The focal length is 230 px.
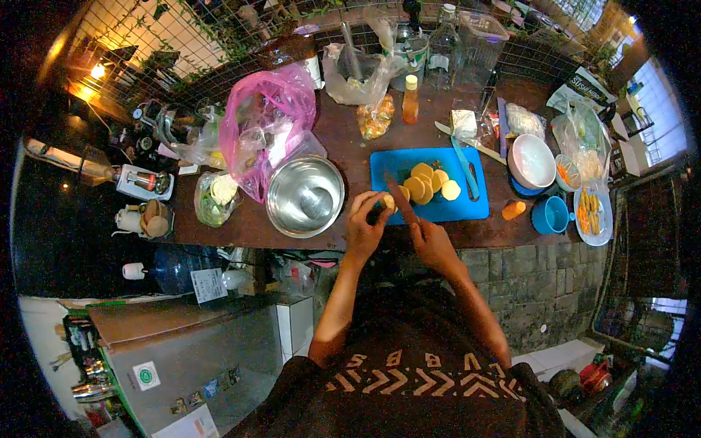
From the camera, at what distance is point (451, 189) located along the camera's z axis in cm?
50.3

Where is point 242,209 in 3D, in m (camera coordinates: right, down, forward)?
(-0.570, -0.085, 1.053)

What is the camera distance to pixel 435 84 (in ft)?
1.755

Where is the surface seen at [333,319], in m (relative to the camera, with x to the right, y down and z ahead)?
(-0.041, 0.188, 0.421)

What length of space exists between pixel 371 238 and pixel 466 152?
13.38 inches

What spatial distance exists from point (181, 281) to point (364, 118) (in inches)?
39.74

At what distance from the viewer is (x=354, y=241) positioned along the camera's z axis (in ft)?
1.522

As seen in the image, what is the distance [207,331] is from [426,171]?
104.4 centimetres

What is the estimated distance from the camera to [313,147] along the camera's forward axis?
0.596 metres

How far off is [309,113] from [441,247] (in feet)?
1.534

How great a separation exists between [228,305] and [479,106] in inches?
52.40

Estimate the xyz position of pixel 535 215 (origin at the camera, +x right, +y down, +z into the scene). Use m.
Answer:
(0.492, -0.027, 0.460)

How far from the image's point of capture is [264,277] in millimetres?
1145

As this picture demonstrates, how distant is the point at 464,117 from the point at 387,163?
248mm

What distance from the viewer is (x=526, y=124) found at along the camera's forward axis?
0.453 meters

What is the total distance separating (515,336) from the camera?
4.139ft

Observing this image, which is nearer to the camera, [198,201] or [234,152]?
[234,152]

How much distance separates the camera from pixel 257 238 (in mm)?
1074

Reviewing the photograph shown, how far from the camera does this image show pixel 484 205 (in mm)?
500
